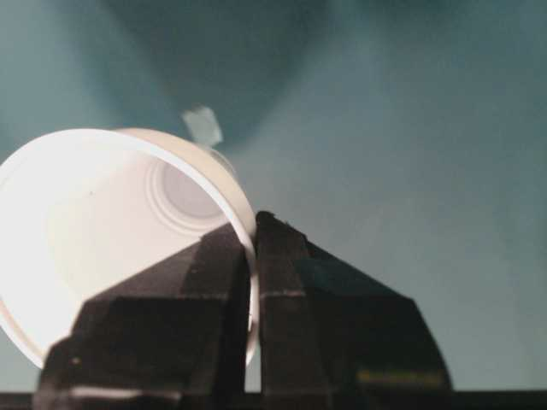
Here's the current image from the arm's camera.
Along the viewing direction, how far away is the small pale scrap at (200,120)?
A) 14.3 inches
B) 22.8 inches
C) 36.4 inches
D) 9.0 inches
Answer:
D) 9.0 inches
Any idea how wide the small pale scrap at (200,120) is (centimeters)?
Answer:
1.3 centimeters.
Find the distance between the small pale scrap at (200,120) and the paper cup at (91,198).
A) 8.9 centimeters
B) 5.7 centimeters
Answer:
A) 8.9 centimeters
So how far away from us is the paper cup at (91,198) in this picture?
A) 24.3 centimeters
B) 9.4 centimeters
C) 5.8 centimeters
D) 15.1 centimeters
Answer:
D) 15.1 centimeters
